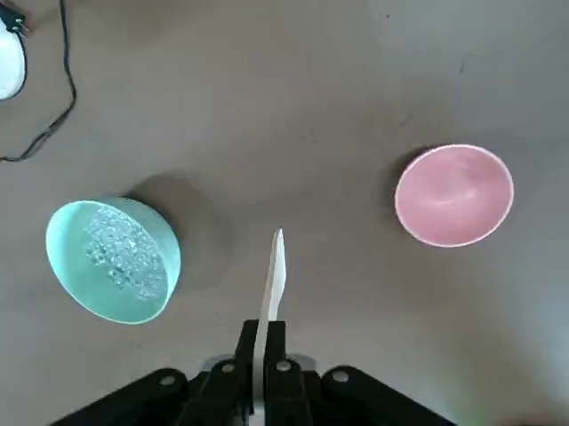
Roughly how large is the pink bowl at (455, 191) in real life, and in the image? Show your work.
Actual size ≈ 11.6 cm
Edge pixels: (454, 145), (454, 246)
Size in pixels = 246 − 145 = 101 px
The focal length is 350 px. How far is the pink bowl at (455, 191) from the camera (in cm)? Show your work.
Depth = focal length × actual size / size in pixels = 350 × 11.6 / 101 = 40.2 cm
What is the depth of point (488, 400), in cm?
53.7
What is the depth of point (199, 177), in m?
0.505
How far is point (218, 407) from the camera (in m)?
0.083
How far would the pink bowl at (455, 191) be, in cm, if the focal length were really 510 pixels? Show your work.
Depth = focal length × actual size / size in pixels = 510 × 11.6 / 101 = 58.6 cm
